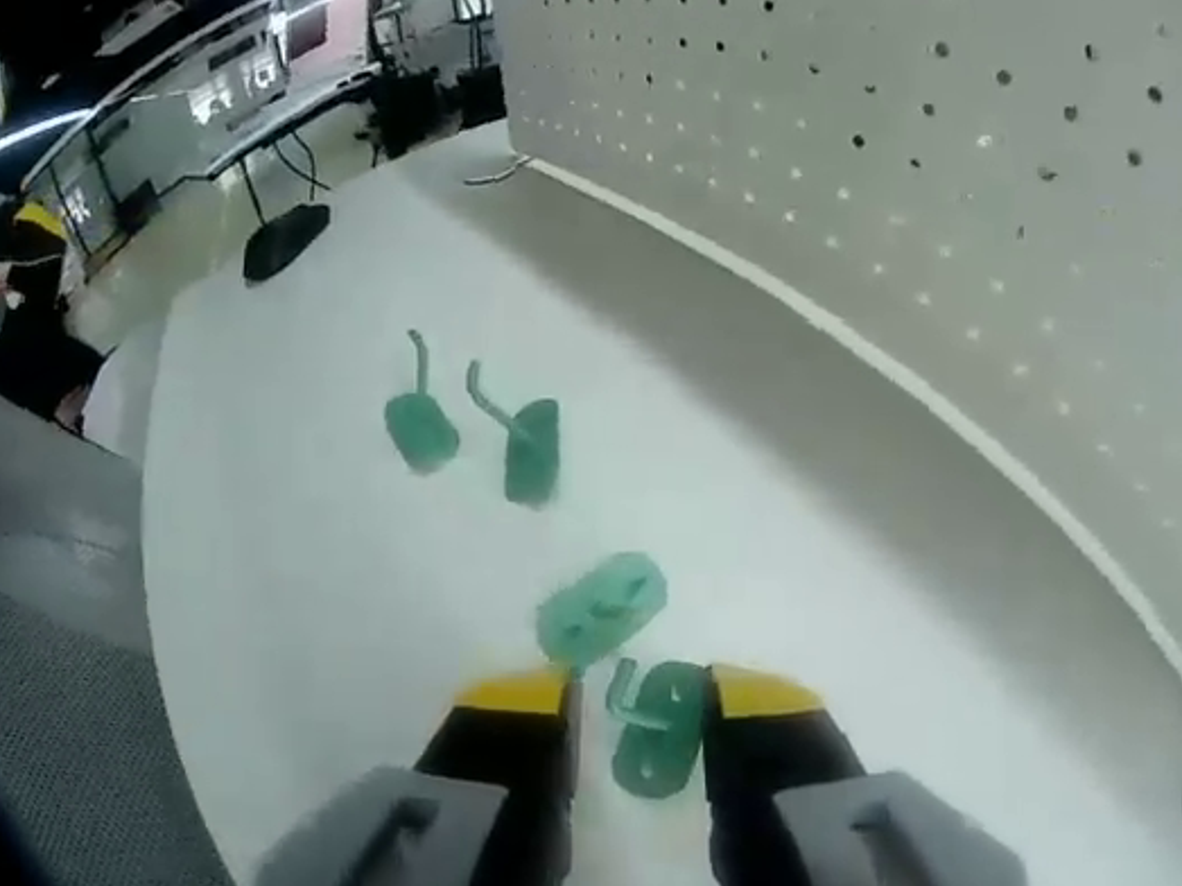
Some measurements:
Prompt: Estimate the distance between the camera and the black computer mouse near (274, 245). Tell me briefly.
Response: Depth: 29.9 cm.

